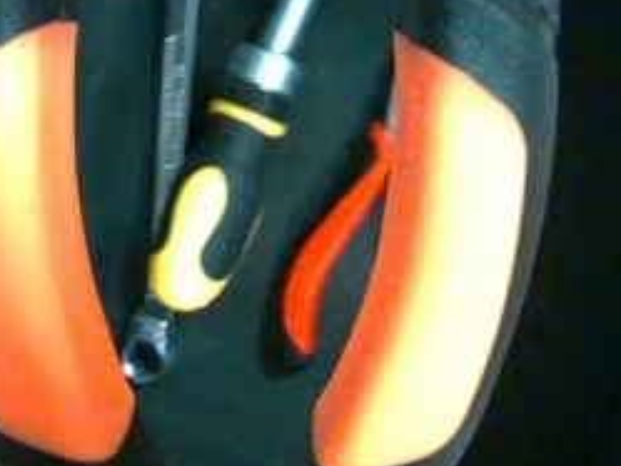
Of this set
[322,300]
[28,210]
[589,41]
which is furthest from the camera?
[322,300]

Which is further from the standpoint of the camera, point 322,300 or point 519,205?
point 322,300

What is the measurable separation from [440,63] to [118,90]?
0.217m

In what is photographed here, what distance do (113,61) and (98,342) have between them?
0.210 metres

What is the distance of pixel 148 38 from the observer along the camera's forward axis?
10.76 inches

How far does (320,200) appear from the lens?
0.271 m

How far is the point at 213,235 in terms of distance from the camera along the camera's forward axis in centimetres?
25.3

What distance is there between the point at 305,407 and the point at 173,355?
0.051m

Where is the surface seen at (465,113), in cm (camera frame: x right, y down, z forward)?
(1.2, -0.9, 6.6)

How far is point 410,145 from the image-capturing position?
6.8 centimetres

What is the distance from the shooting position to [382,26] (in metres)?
0.263

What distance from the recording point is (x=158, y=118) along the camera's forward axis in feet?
0.906

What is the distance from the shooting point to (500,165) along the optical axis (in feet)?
0.219

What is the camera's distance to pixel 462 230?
0.067 metres

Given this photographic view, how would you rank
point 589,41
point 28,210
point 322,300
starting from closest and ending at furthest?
point 28,210 < point 589,41 < point 322,300

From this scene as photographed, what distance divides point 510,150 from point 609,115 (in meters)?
0.195

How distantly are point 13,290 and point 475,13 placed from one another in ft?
0.138

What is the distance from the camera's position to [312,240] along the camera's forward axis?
270 millimetres

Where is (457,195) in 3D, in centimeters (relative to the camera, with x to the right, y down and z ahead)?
(1.2, -0.3, 6.7)

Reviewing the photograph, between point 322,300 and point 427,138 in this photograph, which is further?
point 322,300

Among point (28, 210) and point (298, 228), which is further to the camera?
point (298, 228)

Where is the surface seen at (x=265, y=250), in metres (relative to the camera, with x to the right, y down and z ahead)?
(-0.016, 0.006, 0.277)

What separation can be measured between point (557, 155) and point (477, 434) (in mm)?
90
